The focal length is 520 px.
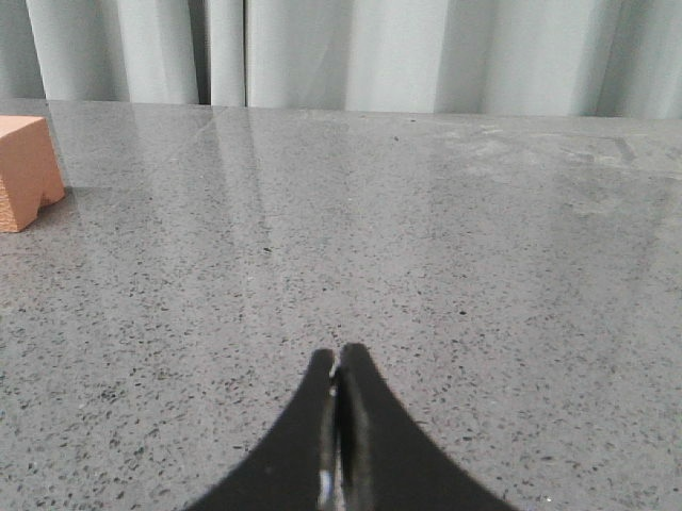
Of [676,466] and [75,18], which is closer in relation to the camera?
[676,466]

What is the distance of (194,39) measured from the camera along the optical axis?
64.7cm

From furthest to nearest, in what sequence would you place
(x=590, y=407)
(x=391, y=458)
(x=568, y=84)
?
(x=568, y=84)
(x=590, y=407)
(x=391, y=458)

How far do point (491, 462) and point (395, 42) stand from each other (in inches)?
20.34

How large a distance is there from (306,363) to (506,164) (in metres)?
0.317

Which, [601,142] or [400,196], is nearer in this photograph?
[400,196]

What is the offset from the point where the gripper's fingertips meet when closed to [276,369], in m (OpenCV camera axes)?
(-0.030, 0.024, 0.115)

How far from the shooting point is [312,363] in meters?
0.103

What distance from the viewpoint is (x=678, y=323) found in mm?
266

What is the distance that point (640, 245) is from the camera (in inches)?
13.40

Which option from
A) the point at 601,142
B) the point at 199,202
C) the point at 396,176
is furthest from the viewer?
the point at 601,142

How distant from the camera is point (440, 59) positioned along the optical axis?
0.602m

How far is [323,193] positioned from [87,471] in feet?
0.879

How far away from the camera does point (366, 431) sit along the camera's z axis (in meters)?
0.079

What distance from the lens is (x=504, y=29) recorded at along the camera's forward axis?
59.6 centimetres

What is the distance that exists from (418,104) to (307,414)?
59.1cm

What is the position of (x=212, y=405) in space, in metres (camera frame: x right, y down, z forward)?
(-0.051, 0.066, 0.214)

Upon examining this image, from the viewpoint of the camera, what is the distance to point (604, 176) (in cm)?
45.0

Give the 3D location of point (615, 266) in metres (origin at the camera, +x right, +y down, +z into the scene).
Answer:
(0.166, 0.014, 0.315)

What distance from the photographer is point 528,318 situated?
26.9 cm

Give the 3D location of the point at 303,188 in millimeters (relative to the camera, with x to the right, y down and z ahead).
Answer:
(-27, -43, 419)

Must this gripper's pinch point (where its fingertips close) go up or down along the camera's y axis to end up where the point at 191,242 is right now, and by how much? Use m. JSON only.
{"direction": "up", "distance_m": 0.033}

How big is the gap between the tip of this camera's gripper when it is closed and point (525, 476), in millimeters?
106

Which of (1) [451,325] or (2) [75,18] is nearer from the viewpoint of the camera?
(1) [451,325]

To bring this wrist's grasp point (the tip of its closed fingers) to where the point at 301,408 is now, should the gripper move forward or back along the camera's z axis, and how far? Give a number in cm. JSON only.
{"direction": "back", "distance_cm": 3.0}

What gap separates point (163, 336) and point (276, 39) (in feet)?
1.496
